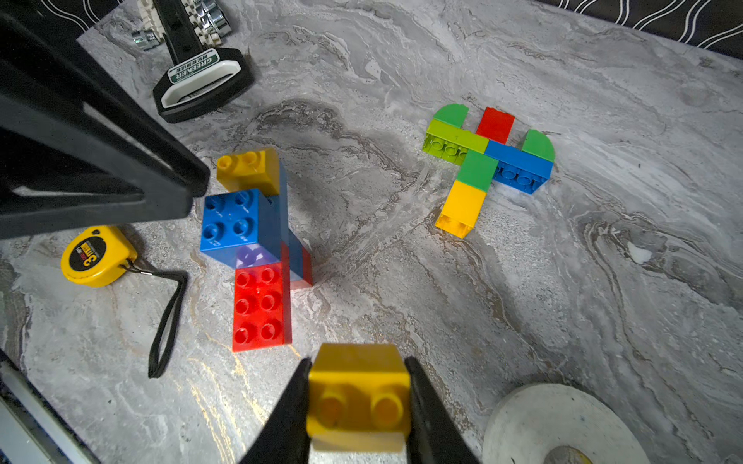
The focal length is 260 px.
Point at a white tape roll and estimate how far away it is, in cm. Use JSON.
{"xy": [548, 416], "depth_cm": 20.9}
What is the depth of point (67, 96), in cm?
10.3
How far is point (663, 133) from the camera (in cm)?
30.1
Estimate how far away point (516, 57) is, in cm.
35.3
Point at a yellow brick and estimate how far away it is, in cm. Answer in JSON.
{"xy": [360, 376], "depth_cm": 8.2}
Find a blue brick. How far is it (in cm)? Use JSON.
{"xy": [241, 224], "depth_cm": 14.3}
